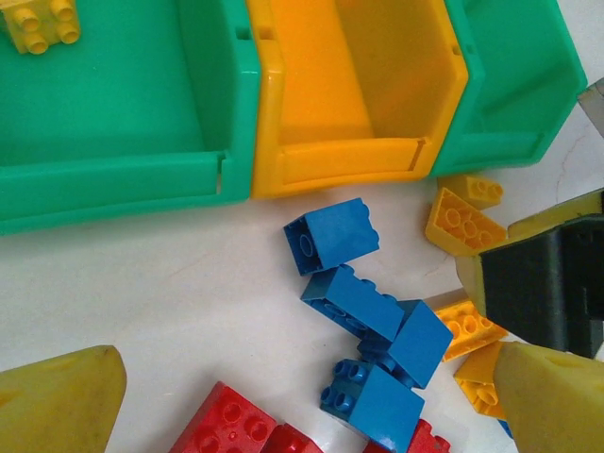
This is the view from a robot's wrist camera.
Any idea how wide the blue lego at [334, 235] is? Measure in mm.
Probably around 31 mm.

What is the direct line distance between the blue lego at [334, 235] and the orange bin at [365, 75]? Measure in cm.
Approximately 13.0 cm.

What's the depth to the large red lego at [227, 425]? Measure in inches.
Approximately 6.7 in.

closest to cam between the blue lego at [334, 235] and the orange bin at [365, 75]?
The closer one is the blue lego.

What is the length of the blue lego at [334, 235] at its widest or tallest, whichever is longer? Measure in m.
0.048 m.

